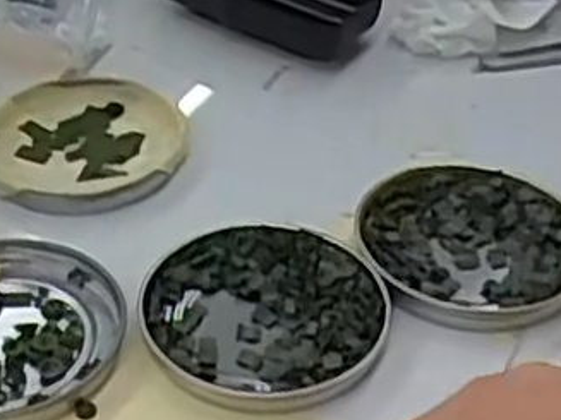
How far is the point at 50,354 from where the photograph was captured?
35.8 centimetres

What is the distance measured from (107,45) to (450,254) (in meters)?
0.198

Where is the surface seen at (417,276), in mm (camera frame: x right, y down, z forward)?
(46, 23, 392)

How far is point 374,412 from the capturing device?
34.7 centimetres

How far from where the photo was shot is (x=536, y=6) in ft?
1.743

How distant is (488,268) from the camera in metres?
0.401

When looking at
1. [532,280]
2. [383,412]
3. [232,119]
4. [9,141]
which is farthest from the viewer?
[232,119]

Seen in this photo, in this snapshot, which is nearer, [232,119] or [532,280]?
[532,280]

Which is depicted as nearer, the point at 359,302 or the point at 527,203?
the point at 359,302

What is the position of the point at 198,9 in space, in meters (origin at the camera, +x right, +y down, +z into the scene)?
(-0.038, -0.092, 0.519)

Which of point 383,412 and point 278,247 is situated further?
point 278,247

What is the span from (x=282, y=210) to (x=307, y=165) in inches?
1.31

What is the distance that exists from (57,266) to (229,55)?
161mm

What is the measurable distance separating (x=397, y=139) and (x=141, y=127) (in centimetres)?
10.8

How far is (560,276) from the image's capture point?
0.386 m

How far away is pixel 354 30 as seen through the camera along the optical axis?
513 mm

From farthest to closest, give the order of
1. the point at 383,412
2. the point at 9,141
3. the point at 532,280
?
the point at 9,141 → the point at 532,280 → the point at 383,412

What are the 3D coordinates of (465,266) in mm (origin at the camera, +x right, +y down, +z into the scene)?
(64, 19, 402)

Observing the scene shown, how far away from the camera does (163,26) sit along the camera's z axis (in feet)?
1.719

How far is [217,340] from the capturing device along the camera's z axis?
0.369 metres

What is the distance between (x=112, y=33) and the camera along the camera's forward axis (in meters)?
0.510
